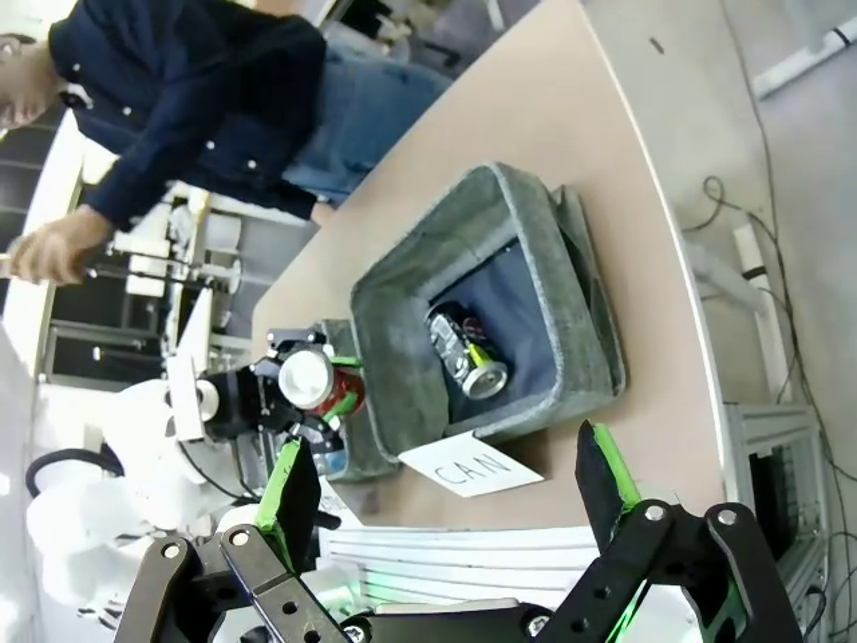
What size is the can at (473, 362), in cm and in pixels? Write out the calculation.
Actual size ~ 11.5 cm
Edges: (439, 306), (492, 394)
Apparent size = sqrt((492 - 439)**2 + (394 - 306)**2) = 103 px
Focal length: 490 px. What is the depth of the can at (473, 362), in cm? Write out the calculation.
Distance from the camera = focal length * actual size / apparent size = 490 * 11.5 / 103 = 54.7 cm
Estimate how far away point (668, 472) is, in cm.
34.9
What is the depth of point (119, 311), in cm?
497.0
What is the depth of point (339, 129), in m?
0.889
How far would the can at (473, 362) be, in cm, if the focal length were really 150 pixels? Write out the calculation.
Distance from the camera = focal length * actual size / apparent size = 150 * 11.5 / 103 = 16.7 cm
